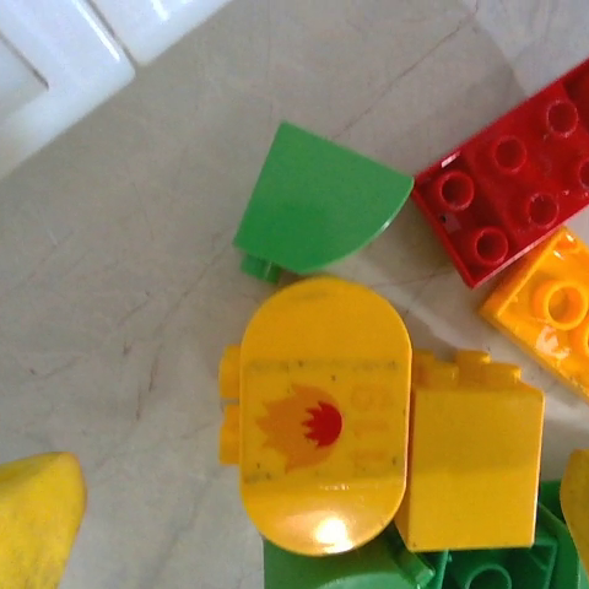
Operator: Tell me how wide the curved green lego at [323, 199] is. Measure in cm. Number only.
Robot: 2.7
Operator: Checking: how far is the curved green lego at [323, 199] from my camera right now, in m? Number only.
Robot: 0.103
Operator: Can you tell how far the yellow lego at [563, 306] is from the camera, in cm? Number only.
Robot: 13.4
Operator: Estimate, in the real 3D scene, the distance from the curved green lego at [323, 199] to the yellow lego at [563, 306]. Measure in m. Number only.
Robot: 0.078
